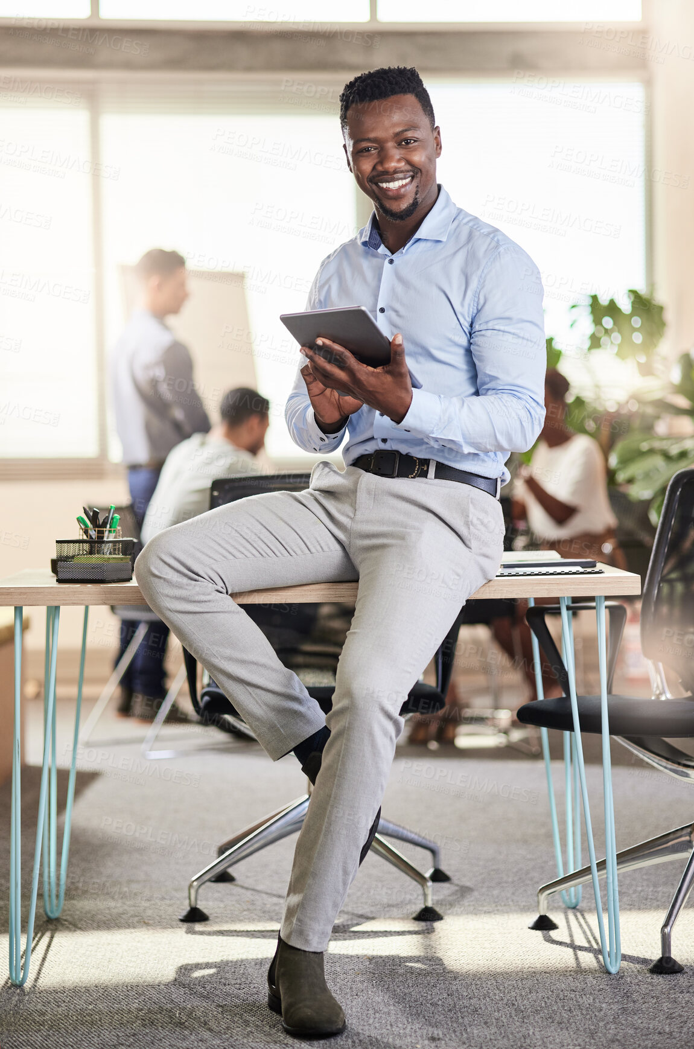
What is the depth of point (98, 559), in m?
4.636
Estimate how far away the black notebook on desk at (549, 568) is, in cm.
461.3
